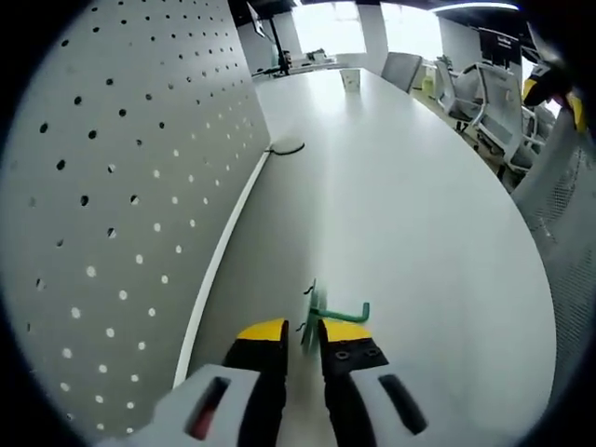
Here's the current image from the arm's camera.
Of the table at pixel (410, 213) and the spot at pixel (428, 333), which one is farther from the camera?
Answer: The table at pixel (410, 213)
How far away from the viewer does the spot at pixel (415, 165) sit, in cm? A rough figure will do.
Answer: Approximately 21cm
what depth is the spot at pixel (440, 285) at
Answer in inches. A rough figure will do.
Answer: Approximately 5in
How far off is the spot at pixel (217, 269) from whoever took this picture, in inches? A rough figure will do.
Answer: Approximately 7in
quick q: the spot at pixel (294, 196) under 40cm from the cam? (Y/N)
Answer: Y
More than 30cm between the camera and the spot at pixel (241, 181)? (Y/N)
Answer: N
